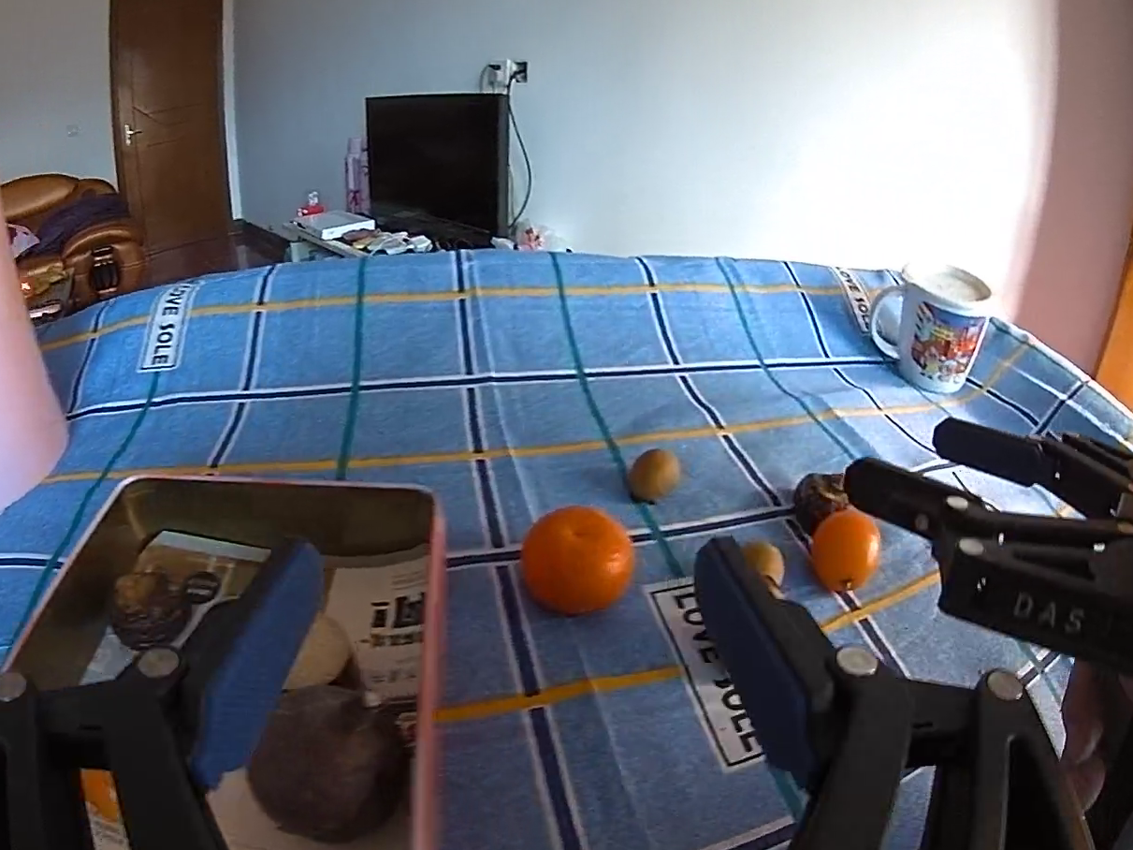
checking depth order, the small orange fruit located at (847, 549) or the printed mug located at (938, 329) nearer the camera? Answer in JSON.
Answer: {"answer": "small orange fruit"}
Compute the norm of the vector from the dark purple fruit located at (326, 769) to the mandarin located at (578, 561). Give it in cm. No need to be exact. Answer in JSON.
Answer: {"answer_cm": 12}
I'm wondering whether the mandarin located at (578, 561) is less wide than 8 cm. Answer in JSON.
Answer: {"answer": true}
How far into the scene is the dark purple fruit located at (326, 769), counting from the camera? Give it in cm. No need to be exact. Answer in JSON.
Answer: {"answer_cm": 12}
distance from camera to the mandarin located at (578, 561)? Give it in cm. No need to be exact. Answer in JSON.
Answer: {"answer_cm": 21}
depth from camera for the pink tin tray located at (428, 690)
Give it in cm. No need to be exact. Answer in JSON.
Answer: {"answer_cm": 14}
